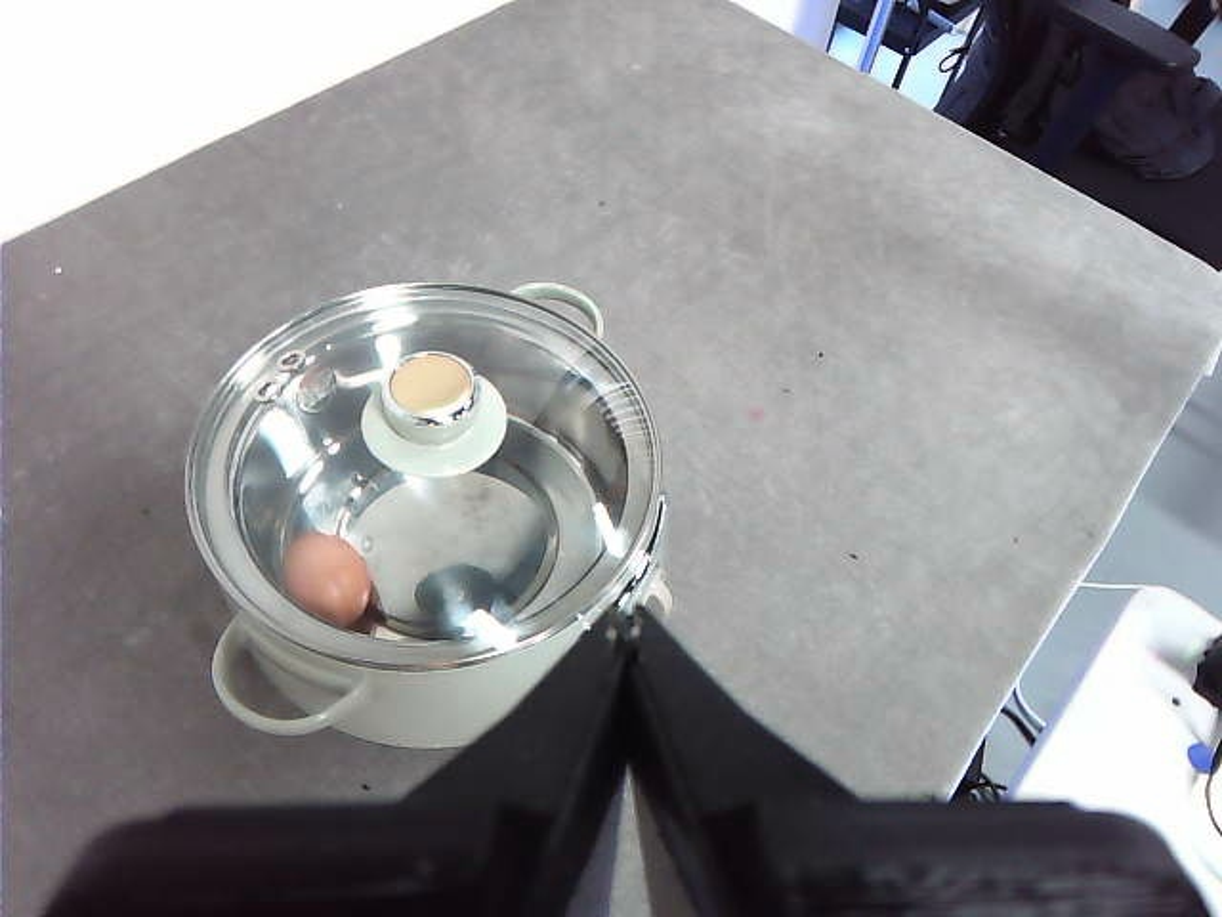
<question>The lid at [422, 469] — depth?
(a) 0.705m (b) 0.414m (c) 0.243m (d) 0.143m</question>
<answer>b</answer>
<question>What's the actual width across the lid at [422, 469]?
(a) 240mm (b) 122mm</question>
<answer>a</answer>
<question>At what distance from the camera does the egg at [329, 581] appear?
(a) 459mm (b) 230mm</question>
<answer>a</answer>
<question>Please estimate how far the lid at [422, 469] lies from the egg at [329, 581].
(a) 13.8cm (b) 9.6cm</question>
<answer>b</answer>
